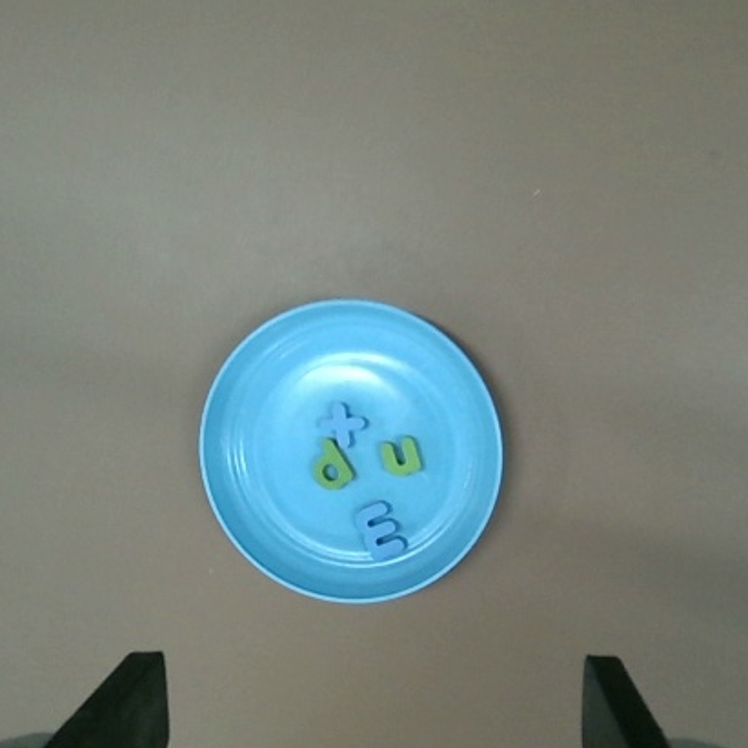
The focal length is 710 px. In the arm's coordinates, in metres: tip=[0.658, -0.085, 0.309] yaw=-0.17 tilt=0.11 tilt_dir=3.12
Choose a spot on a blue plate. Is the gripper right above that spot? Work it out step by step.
Blue plate: pixel (350, 437)
Going straight down, the gripper lands at: (453, 473)
Error right in the image ≈ -0.068 m
Error up in the image ≈ 0.025 m
Image right, in the arm's axes = (cos(yaw), sin(yaw)) = (cos(-0.17), sin(-0.17)) = (0.986, -0.169)
Image up, in the arm's axes = (-sin(yaw), cos(yaw)) = (0.169, 0.986)
Move = error right × image right + error up × image up = -0.068 × (0.986, -0.169) + 0.025 × (0.169, 0.986) = (-0.063, 0.036) m
New position = tip + move = (0.658, -0.085) + (-0.063, 0.036) = (0.595, -0.049) m
Length of the move = √((-0.063)² + 0.036²) = 0.073 m
Lined up (within 0.02 m)? 0.073 ≥ 0.02, so no
